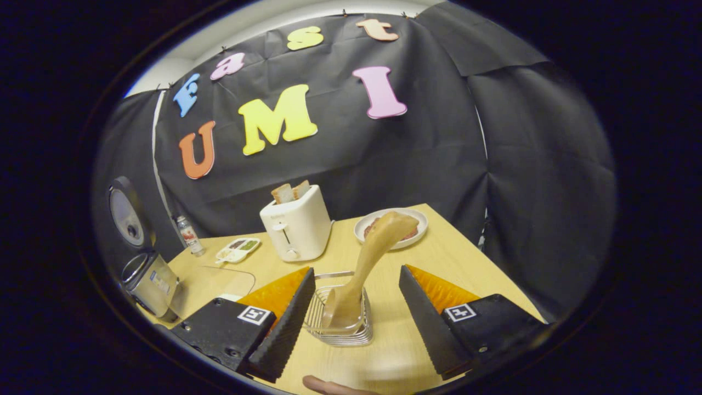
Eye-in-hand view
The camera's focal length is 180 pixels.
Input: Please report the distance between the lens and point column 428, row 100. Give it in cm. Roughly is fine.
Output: 60 cm
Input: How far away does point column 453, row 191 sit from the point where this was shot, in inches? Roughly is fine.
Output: 28 in
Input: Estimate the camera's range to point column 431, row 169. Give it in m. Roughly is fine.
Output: 0.69 m
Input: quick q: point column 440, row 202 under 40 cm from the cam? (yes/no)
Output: no
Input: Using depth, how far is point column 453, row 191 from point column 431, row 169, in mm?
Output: 170 mm
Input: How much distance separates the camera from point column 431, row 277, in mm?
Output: 118 mm
